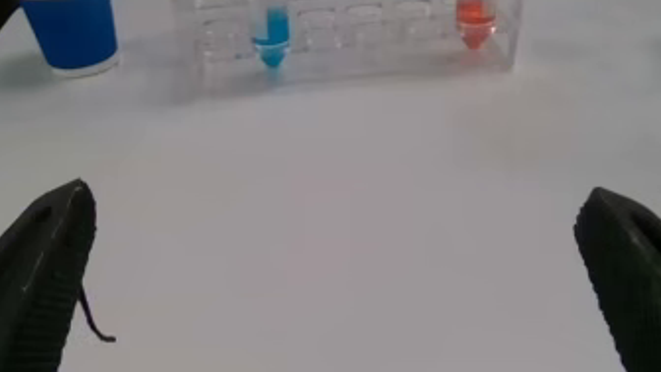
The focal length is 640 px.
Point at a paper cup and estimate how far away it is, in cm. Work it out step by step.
Position in the image: (65, 26)
Opposite edges: (24, 11), (108, 1)
Apparent size = sqrt((108 - 24)^2 + (11 - 1)^2) = 85 px
Physical size ≈ 6.2 cm
Depth = focal length * physical size / apparent size = 640 * 6.2 / 85 = 46.7 cm
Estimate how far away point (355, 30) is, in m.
0.446
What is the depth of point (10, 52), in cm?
55.9
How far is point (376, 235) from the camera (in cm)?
33.7
